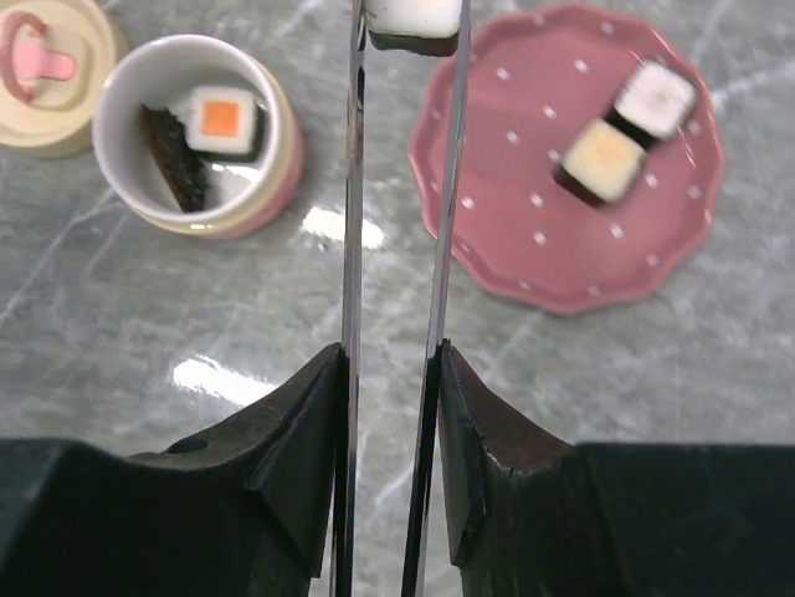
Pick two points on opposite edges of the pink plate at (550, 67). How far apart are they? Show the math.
Actual size: about 16.2 cm
Edges: (465, 149), (723, 173)
Size in pixels = sqrt((723 - 465)^2 + (173 - 149)^2) = 259 px
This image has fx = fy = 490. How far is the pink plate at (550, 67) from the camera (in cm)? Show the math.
Depth = focal length * actual size / size in pixels = 490 * 16.2 / 259 = 30.6 cm
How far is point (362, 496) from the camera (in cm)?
32.5
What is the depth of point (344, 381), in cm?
12.5
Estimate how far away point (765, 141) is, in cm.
32.6
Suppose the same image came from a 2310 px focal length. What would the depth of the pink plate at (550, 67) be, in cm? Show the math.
Depth = focal length * actual size / size in pixels = 2310 * 16.2 / 259 = 144.5 cm
